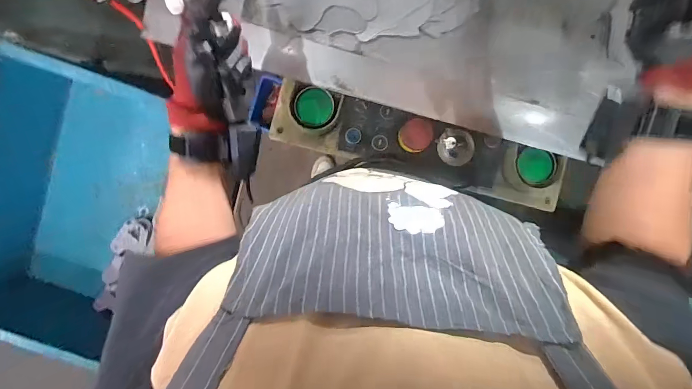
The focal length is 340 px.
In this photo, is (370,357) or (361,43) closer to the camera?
(370,357)

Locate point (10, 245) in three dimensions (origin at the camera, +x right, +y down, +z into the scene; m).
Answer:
(-1.313, 0.198, 1.331)

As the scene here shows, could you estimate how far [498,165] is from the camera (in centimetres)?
64.0

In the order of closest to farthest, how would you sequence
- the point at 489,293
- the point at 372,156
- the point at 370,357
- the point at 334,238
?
1. the point at 370,357
2. the point at 489,293
3. the point at 334,238
4. the point at 372,156

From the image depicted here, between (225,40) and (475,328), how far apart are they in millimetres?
362

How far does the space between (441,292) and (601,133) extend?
0.222m

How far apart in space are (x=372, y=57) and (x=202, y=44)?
11.01 inches

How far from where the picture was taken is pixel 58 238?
142.9 centimetres

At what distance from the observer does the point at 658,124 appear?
306mm

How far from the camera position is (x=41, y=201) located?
1385mm

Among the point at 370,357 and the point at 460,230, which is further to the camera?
the point at 460,230

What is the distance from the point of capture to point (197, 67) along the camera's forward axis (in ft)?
1.152

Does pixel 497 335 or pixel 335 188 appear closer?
pixel 497 335

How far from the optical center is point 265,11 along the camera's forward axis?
539 millimetres

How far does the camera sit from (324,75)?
0.552m

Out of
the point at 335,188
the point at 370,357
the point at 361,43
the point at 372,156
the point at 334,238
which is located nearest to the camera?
the point at 370,357

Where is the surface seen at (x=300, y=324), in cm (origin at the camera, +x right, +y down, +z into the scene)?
(-3.0, 8.5, 22.2)

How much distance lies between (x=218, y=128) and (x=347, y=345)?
28.5cm

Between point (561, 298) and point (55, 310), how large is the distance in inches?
76.75

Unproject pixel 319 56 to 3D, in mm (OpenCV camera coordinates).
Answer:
(-43, -222, 545)

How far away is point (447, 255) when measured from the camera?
0.274 metres

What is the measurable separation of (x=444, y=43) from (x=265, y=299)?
48.2 centimetres

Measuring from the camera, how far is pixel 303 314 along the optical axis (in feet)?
0.744
